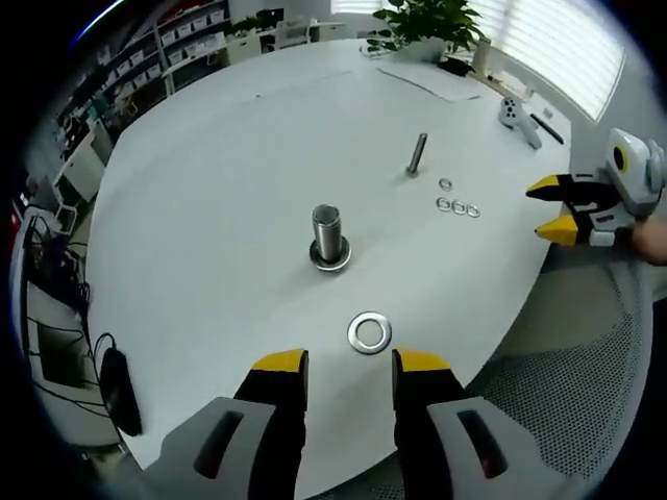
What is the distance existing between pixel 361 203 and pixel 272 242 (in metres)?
0.100

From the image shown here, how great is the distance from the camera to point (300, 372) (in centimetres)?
8.1

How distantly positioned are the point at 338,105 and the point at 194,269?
34.5cm

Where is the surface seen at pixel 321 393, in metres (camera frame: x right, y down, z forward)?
(-0.020, 0.112, 0.150)

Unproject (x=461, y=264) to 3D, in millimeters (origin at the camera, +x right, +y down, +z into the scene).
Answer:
(116, 11, 201)

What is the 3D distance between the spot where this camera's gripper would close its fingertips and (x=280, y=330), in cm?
7.3

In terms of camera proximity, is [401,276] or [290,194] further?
[290,194]

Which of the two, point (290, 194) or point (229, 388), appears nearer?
point (229, 388)

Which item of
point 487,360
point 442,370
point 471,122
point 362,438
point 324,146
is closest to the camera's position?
point 442,370

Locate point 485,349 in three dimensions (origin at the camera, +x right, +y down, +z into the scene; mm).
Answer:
(131, 91, 163)

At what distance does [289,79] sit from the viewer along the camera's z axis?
0.410 meters

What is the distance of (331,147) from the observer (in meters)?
0.272

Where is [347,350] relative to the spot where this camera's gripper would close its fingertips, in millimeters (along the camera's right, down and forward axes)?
(3, 29, 42)

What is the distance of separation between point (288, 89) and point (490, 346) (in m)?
0.567

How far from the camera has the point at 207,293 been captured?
0.599ft

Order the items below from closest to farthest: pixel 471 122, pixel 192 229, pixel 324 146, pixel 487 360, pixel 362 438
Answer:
pixel 362 438, pixel 487 360, pixel 192 229, pixel 324 146, pixel 471 122

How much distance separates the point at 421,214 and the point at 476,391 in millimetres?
190

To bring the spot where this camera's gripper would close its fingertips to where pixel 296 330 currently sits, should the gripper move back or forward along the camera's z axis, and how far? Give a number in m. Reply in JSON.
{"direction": "forward", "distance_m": 0.048}

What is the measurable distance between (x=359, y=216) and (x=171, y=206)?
25.8 centimetres

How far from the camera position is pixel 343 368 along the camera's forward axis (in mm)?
160

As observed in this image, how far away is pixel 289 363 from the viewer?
8.6cm

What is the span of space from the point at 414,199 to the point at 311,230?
119mm

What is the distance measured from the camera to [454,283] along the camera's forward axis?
19.2 centimetres

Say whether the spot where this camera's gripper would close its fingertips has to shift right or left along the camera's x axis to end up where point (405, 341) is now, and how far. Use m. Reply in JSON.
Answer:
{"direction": "right", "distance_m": 0.052}

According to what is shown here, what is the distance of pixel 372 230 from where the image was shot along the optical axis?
0.706ft

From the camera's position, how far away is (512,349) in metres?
0.159

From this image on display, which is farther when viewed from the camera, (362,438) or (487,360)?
(487,360)
